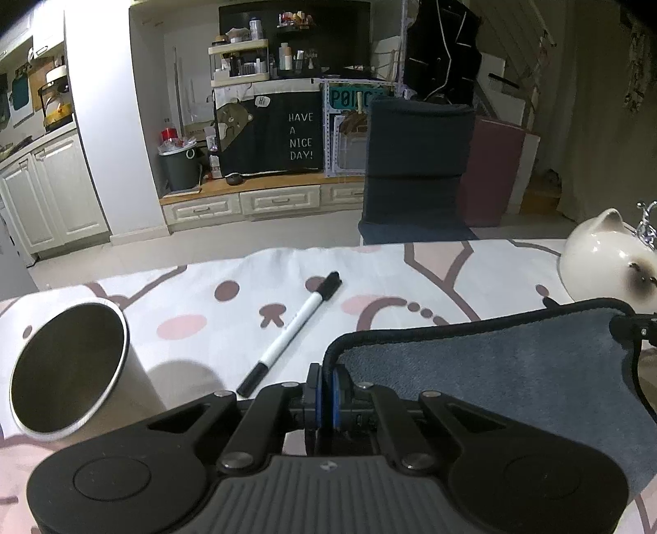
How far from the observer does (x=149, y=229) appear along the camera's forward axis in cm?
168.1

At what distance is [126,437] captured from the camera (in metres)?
0.060

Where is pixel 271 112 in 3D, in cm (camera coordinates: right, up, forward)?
(-31.1, 104.4, 146.2)

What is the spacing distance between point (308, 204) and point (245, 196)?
1.254 ft

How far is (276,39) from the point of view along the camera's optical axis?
1220mm

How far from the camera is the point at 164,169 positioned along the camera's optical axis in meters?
1.576

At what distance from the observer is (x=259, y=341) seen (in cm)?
24.4

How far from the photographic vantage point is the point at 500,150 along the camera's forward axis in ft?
4.789

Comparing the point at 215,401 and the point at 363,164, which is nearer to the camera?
the point at 215,401

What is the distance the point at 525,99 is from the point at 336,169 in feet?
4.717

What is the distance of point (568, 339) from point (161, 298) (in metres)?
0.403

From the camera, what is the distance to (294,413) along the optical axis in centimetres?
9.8

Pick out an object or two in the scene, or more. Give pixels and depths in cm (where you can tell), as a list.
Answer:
- black-and-white marker (292,331): 24.6 cm
- dark chair (419,173): 89.6 cm
- towel (485,378): 20.5 cm
- steel cup (66,366)
- patterned cloth (230,288): 28.8 cm

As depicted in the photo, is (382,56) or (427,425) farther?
(382,56)

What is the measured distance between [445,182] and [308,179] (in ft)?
3.234

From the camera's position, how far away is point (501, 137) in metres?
1.393

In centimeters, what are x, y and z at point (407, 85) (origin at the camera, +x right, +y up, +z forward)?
(43.1, 116.3, 132.4)

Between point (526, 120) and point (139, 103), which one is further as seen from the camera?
point (526, 120)
